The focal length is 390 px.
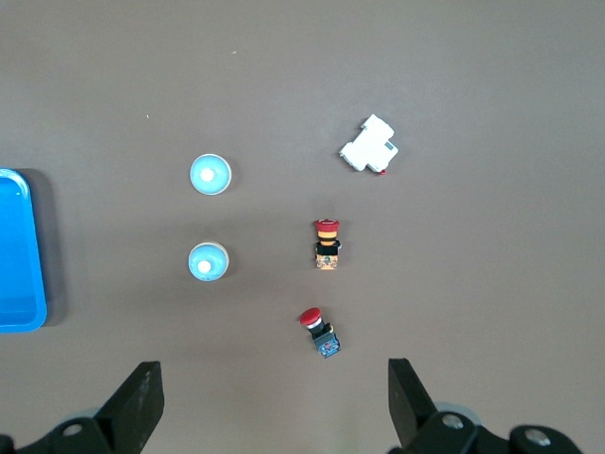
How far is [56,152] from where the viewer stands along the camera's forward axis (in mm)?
605

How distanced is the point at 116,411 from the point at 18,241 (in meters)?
0.655

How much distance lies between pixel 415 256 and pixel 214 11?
19.66 inches

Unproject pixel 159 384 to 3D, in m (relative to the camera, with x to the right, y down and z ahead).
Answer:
(-0.055, 0.061, 0.147)

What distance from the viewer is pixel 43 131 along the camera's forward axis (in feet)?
1.968

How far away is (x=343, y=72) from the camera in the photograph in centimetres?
59.4

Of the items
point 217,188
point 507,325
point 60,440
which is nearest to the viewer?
point 60,440

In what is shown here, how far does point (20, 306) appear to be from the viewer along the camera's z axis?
0.639 meters

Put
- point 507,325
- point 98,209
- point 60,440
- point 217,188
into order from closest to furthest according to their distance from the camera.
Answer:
point 60,440 < point 217,188 < point 98,209 < point 507,325

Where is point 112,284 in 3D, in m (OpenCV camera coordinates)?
(-0.318, 0.097, 0.640)

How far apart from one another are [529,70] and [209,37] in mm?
500

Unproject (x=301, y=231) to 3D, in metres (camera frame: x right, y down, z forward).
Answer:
(-0.002, 0.008, 0.631)

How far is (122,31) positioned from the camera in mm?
579

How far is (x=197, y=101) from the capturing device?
598 mm

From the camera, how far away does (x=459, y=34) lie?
58.8cm

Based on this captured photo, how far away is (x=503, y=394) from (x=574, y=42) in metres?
0.596

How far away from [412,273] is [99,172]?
1.762 ft

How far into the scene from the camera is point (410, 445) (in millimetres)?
95

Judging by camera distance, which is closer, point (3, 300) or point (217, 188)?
point (217, 188)

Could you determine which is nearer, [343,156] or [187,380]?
[343,156]

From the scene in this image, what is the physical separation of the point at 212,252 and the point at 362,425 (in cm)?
41.3

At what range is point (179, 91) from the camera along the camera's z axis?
23.41 inches

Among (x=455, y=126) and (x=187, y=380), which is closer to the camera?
(x=455, y=126)
